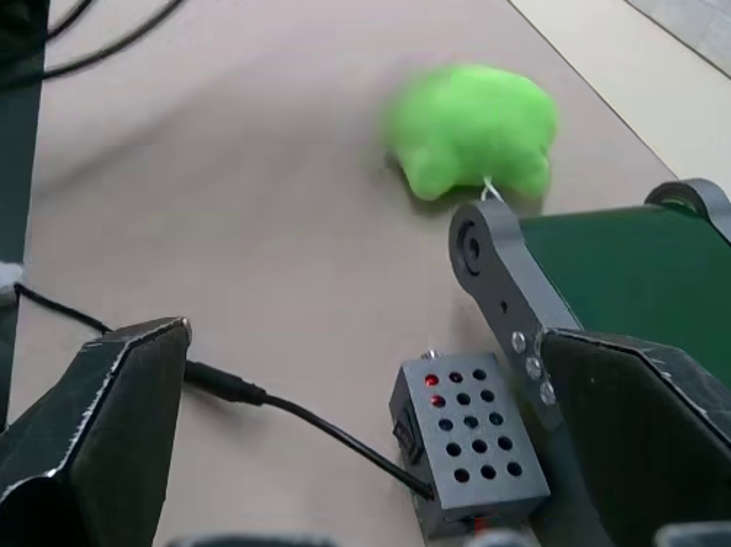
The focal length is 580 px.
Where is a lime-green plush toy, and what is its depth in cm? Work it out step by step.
Location: (466, 125)
Edges: (471, 66), (471, 185)
Span in the image = 185 − 66 = 119 px
True span ≈ 6.1 cm
Distance from the camera = focal length × true span / span in the image = 580 × 6.1 / 119 = 29.7 cm
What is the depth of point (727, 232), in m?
0.216
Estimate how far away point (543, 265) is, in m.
0.208
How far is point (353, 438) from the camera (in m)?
0.199
